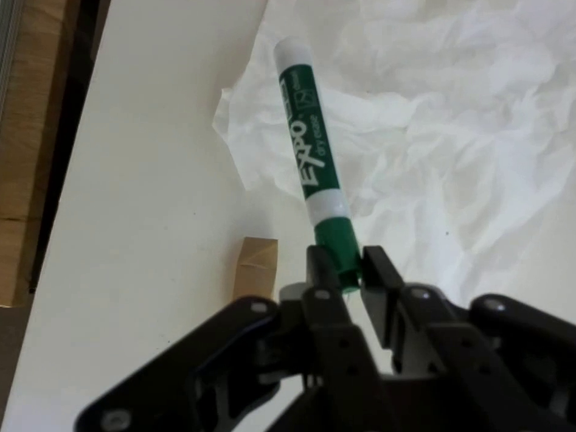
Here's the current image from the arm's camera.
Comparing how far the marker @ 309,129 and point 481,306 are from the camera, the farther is the marker @ 309,129.
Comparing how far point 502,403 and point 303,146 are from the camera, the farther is point 303,146.
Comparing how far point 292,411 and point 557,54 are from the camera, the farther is point 557,54.
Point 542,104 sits 25.9 cm from the camera.
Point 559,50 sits 26.2 cm from the camera.
